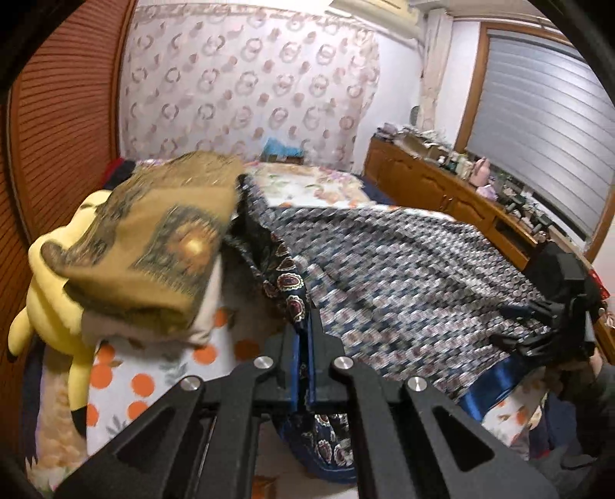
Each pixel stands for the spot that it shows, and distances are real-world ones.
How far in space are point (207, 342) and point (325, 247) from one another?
0.608 ft

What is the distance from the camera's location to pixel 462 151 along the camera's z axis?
160.9 cm

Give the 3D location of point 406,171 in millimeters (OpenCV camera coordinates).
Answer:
(852, -710, 1774)

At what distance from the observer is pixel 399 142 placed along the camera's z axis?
1824mm

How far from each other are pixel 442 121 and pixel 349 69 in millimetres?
994

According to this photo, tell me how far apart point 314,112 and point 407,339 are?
2136 mm

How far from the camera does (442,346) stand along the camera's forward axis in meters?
0.206

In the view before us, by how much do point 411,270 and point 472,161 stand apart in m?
1.791

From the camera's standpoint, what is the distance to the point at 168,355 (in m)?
0.158

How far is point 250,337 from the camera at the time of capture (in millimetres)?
192

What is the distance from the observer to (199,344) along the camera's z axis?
173 mm

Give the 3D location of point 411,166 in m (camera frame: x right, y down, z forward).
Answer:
(0.870, -0.726, 1.703)

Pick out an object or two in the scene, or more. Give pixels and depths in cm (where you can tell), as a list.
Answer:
- bed (161, 384): 13.9 cm
- folded ochre cloth (153, 245): 17.0 cm
- wooden cabinet (442, 188): 143.5 cm
- yellow plush toy (57, 291)
- navy patterned cloth (403, 268): 30.1 cm

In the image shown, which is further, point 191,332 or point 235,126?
point 235,126

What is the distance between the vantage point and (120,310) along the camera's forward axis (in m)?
0.138

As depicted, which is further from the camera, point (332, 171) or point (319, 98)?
point (319, 98)

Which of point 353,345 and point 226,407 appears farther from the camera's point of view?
point 353,345

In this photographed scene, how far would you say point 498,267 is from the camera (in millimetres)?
357
